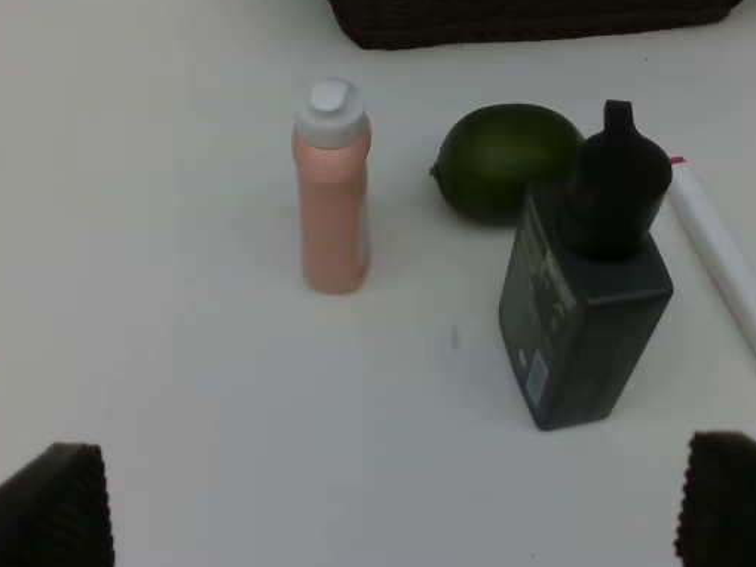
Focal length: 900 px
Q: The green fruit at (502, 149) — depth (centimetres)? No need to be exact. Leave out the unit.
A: 43
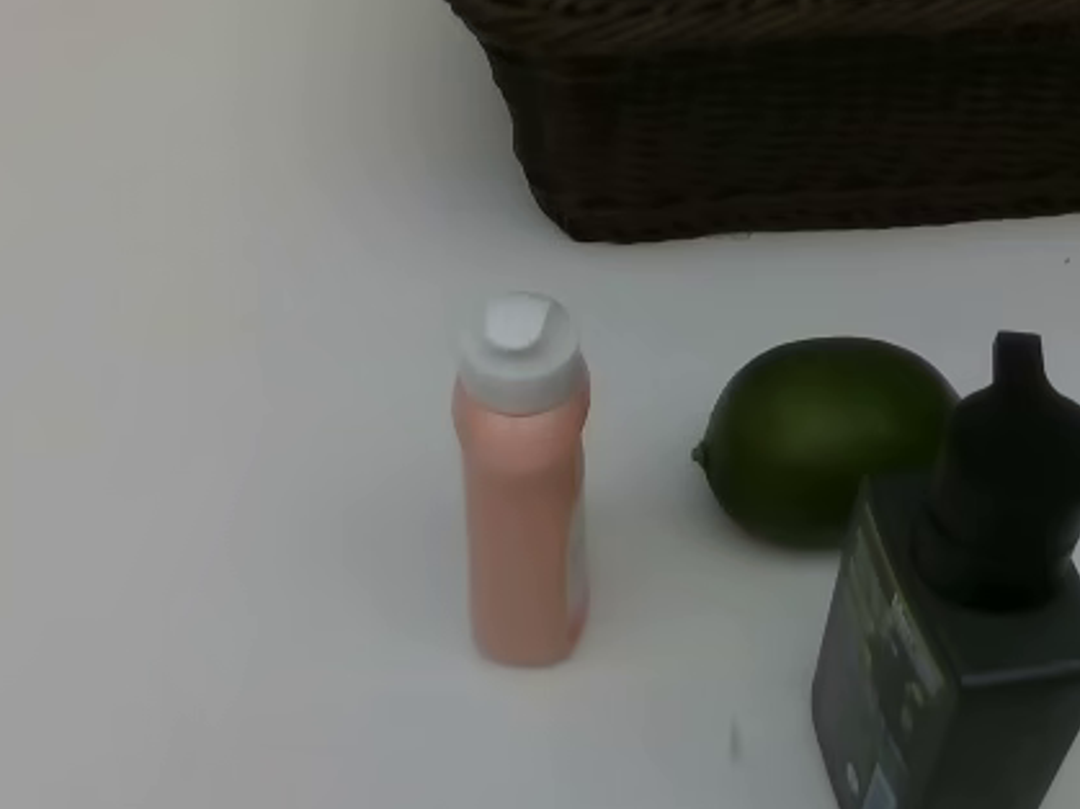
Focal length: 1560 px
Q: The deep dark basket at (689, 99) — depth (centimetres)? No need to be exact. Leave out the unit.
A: 48
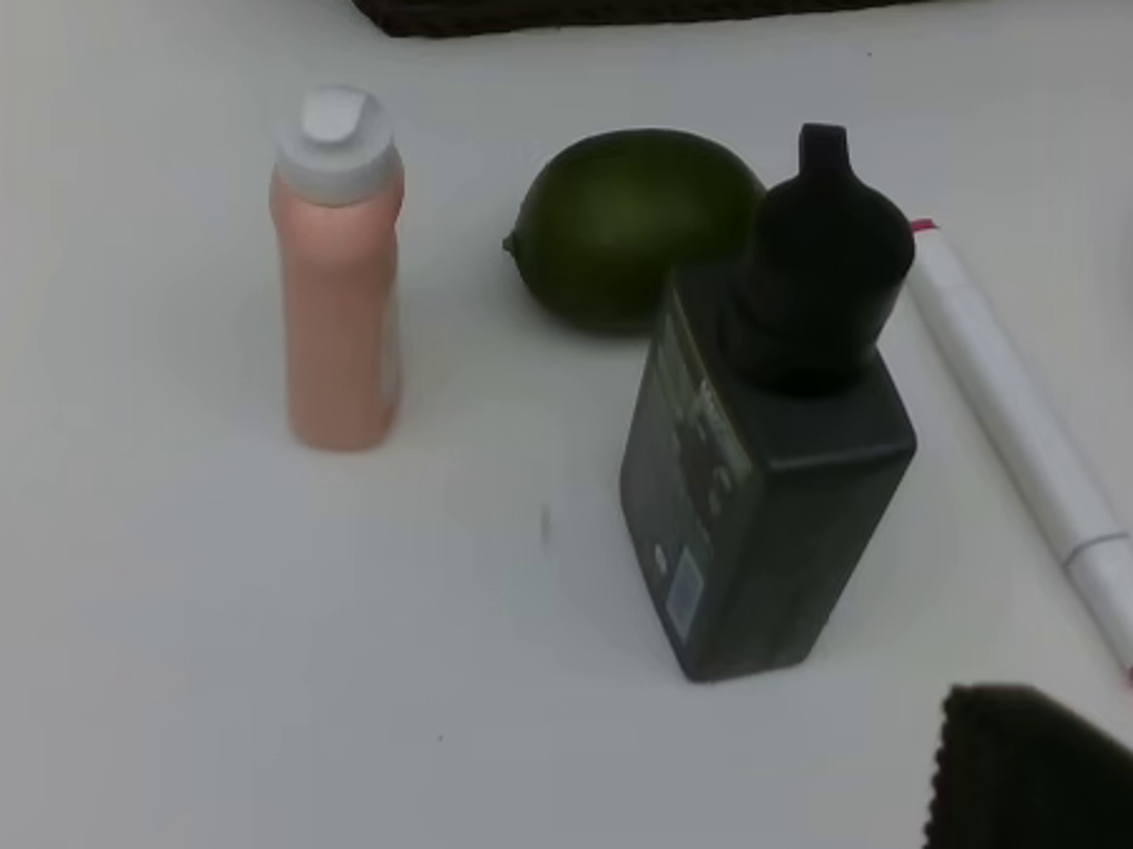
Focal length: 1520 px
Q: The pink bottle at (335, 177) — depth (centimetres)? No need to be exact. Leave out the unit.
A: 35
